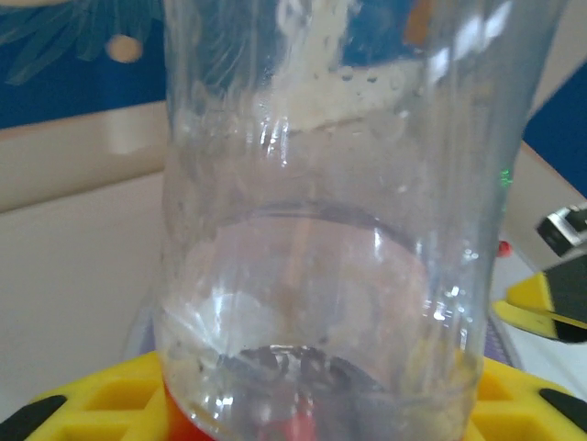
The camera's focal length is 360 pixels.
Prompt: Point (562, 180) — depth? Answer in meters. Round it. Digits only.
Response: 0.66

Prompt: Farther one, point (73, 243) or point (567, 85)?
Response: point (567, 85)

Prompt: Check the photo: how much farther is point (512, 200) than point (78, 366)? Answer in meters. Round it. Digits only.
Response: 0.32

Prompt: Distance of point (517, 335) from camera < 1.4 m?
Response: Yes.

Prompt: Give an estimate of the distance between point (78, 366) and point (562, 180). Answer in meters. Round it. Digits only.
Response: 0.83

